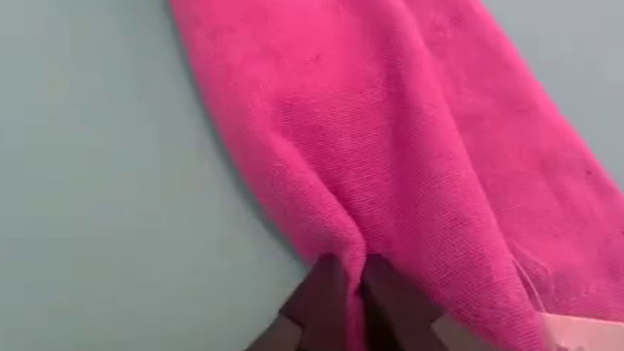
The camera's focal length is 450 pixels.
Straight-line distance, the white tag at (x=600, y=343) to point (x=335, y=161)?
9 cm.
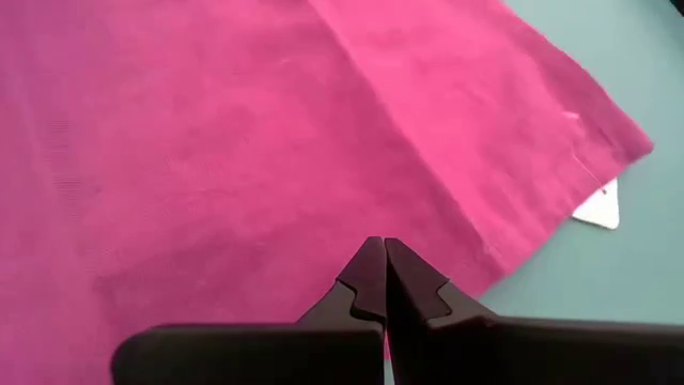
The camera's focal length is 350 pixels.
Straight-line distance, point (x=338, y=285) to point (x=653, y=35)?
30 cm.
